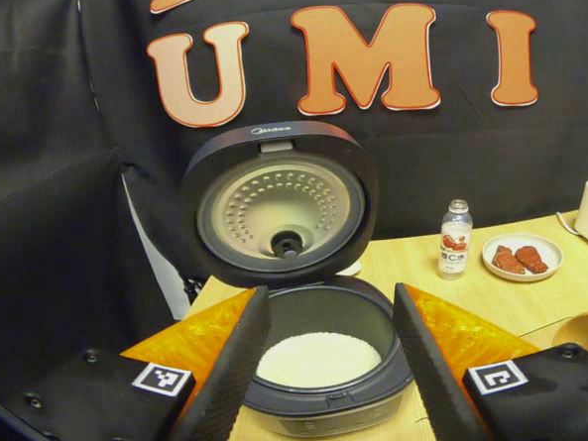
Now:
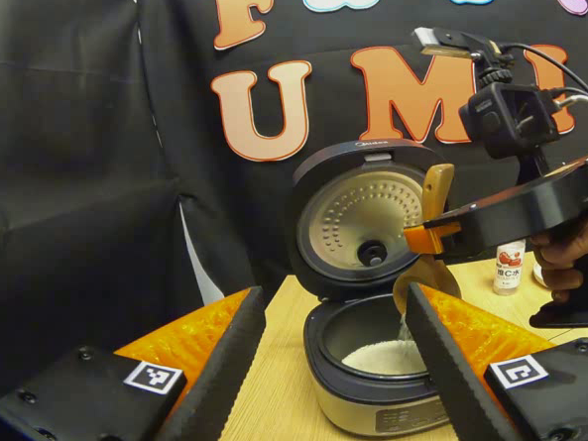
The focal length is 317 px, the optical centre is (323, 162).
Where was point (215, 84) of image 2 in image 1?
[151, 49]
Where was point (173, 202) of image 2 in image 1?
[114, 172]
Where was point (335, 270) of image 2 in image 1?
[246, 260]
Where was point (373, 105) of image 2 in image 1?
[314, 68]
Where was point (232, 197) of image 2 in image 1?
[173, 163]
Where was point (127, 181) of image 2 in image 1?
[66, 157]
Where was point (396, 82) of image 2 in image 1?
[340, 44]
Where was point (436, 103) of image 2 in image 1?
[384, 67]
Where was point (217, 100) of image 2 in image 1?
[153, 65]
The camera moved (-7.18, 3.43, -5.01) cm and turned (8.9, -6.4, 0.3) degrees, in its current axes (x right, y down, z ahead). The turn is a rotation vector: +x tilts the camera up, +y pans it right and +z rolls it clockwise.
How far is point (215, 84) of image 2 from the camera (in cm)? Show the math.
Same point in image 1: (151, 49)
Lens distortion: too large to triangulate
Estimated depth ≈ 89.9 cm
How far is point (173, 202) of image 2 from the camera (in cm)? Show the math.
Same point in image 1: (114, 172)
Lens distortion: too large to triangulate
Estimated depth ≈ 96.2 cm
